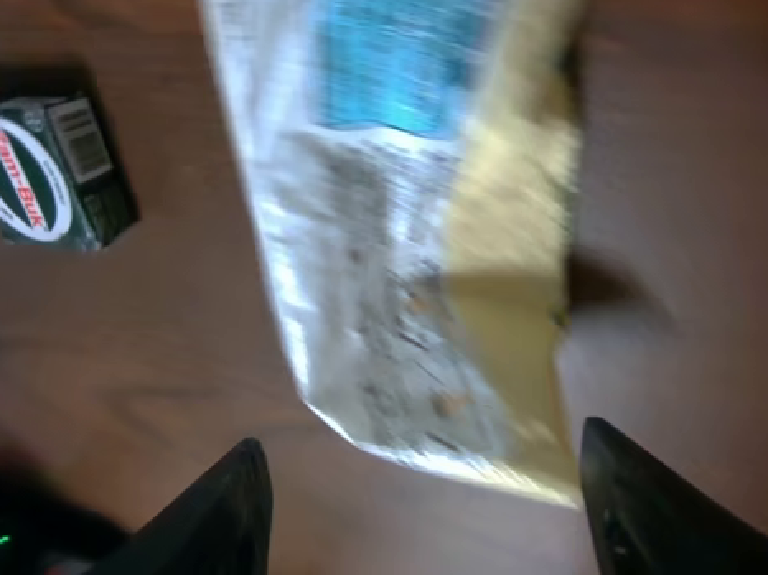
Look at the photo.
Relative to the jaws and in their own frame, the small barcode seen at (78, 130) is 13.4 centimetres to the left, 3.6 centimetres up and 14.6 centimetres forward.
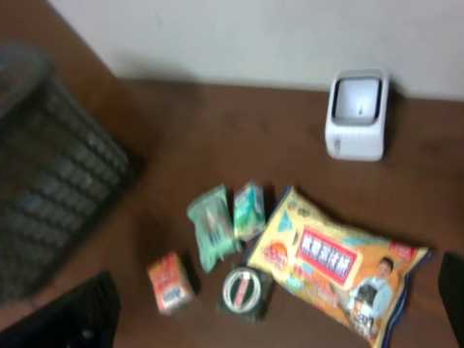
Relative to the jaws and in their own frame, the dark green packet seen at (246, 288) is 3.2 centimetres to the left, 25.5 centimetres down and 25.7 centimetres forward.
